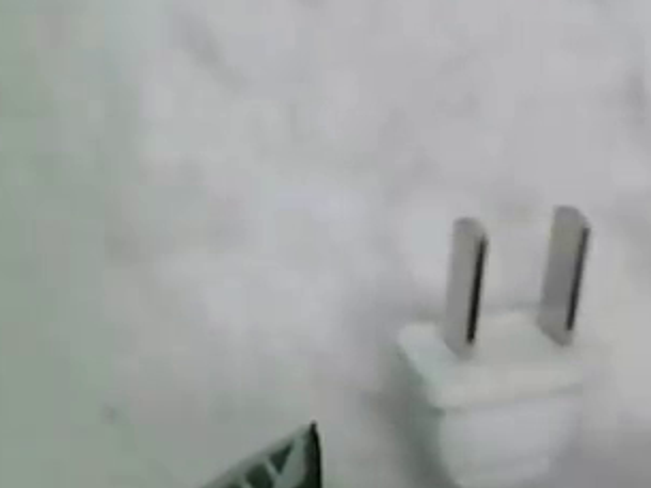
> How far is the spot at (x=178, y=269) away from the white two-prong plug @ (x=496, y=395)?
I'd say 49mm.
> How far is the spot at (x=425, y=461) away from the spot at (x=573, y=79)?
I'd say 55mm.
> How far is the spot at (x=165, y=365) away from the spot at (x=201, y=420)?
I'd say 10mm.
> How far is the spot at (x=517, y=69) away from the spot at (x=506, y=39)?
I'd say 4mm.
